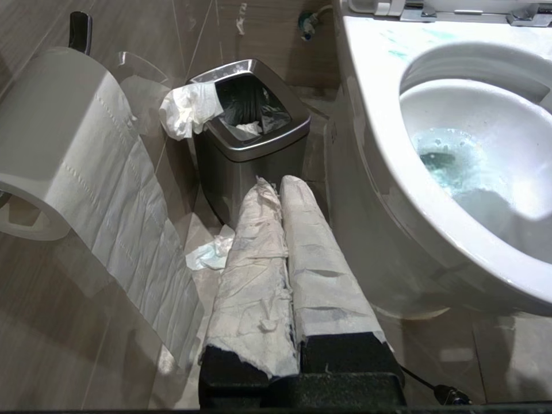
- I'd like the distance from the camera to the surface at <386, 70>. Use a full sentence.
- The surface at <386, 70> sits 57 cm from the camera.
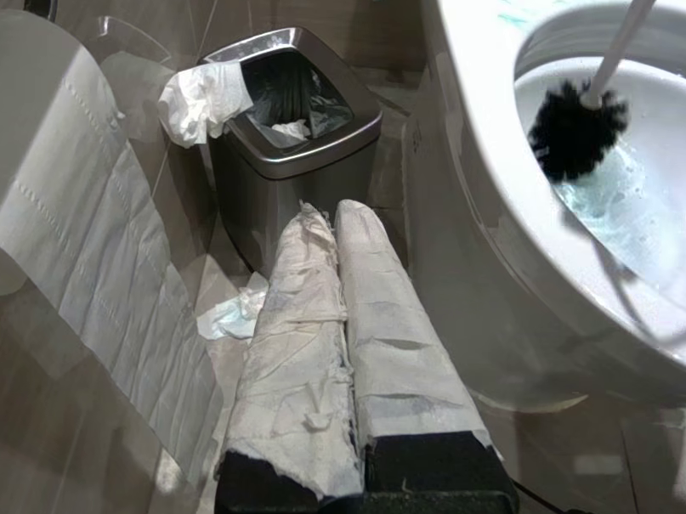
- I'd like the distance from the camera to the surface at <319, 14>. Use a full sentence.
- The surface at <319, 14> sits 109 cm from the camera.
